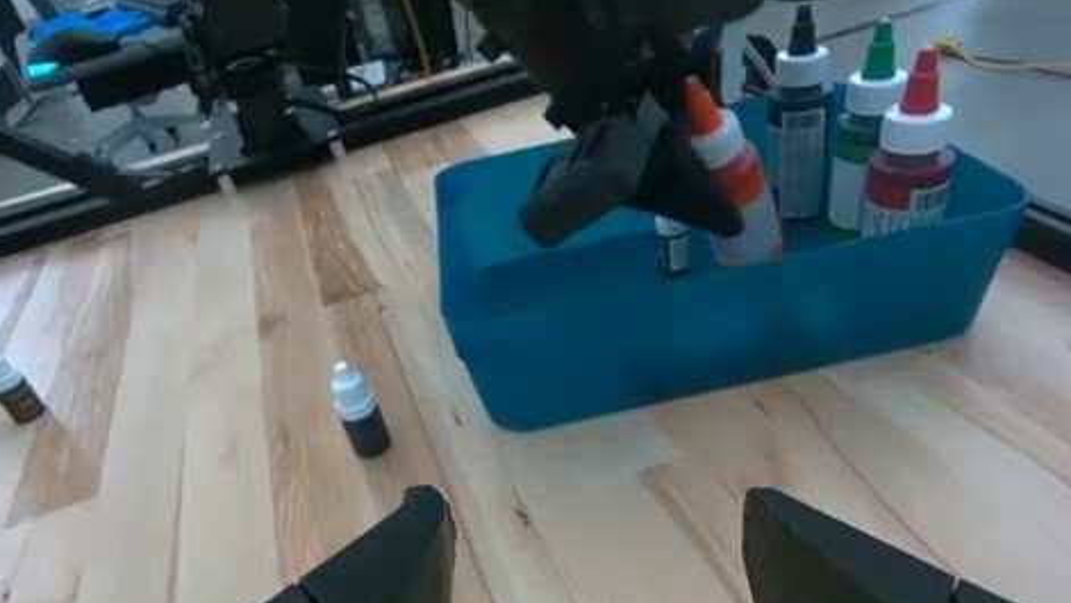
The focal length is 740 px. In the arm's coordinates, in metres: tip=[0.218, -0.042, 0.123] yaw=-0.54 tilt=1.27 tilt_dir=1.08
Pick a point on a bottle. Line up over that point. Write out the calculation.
Bottle: pixel (724, 180)
Where the gripper would land: below the image
Gap right in the image ≈ 0.071 m
Gap up in the image ≈ 0.253 m
Image right, in the arm's axes = (cos(yaw), sin(yaw)) = (cos(-0.54), sin(-0.54)) = (0.858, -0.514)
Image up, in the arm's axes = (-sin(yaw), cos(yaw)) = (0.514, 0.858)
Move = gap right × image right + gap up × image up = 0.071 × (0.858, -0.514) + 0.253 × (0.514, 0.858) = (0.191, 0.181) m
Goal = tip + move = (0.218, -0.042) + (0.191, 0.181) = (0.409, 0.139) m
Length of the move = √(0.191² + 0.181²) = 0.263 m
Already lined up (within 0.02 m)? 0.263 ≥ 0.02, so no
